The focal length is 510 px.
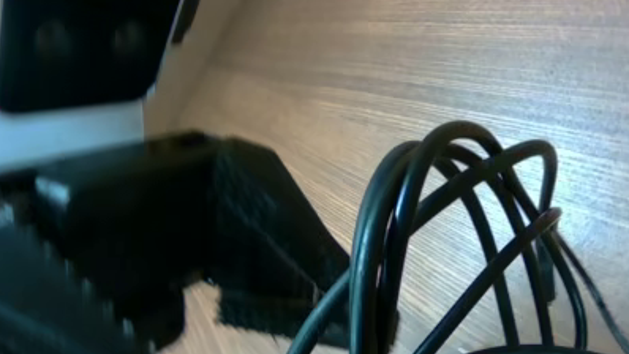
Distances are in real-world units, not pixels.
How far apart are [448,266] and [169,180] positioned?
0.681 ft

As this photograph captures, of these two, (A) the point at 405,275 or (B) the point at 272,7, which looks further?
(B) the point at 272,7

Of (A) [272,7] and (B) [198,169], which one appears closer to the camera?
(B) [198,169]

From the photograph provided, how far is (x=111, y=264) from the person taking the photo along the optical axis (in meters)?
0.15

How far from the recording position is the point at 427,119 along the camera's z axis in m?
0.38

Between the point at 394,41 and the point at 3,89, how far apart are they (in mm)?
369

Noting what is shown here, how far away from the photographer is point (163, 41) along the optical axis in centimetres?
13.9

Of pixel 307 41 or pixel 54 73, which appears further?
pixel 307 41

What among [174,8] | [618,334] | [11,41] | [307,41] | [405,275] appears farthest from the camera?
[307,41]

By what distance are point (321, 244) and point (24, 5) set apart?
0.290 feet

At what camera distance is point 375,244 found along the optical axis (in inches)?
3.02

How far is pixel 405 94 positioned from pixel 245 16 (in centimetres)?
38.8

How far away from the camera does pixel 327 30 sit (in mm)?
541

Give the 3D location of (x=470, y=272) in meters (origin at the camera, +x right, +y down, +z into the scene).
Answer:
(0.093, 0.057, 0.297)

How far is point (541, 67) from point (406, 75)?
4.74 inches

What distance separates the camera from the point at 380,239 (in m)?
0.08

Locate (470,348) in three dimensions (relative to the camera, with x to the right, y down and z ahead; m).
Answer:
(0.088, 0.097, 0.277)

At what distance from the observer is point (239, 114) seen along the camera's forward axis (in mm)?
621

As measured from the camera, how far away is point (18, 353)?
0.317 feet

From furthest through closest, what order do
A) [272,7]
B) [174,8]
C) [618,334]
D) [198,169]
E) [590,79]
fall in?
[272,7] → [590,79] → [618,334] → [198,169] → [174,8]

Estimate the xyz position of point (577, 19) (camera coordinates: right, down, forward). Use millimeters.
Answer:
(165, -98, 312)

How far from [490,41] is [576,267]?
7.11 inches

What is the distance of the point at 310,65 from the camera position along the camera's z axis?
538 millimetres
